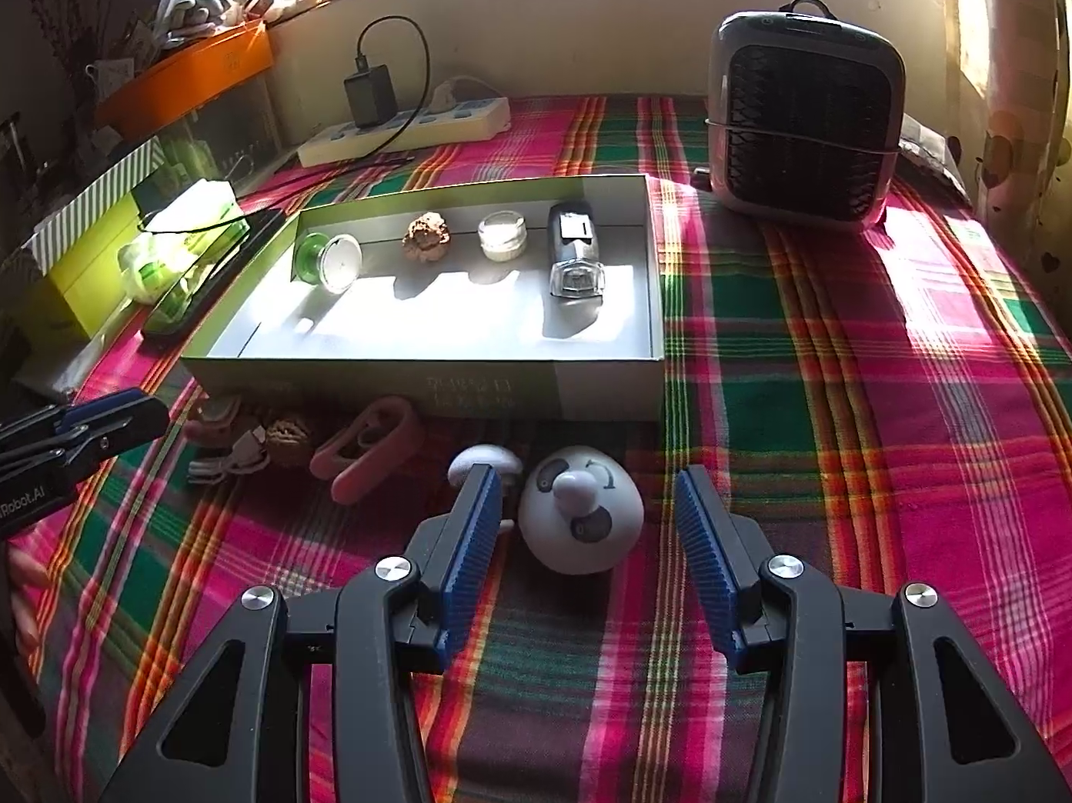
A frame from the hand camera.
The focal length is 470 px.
Suppose the image is a map with north at the bottom. Is the walnut north of the white round toy? Format: JSON
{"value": "no"}
Trimming the picture strip by strip from its top, does the walnut survive longer than the white round toy? Format: JSON
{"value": "no"}
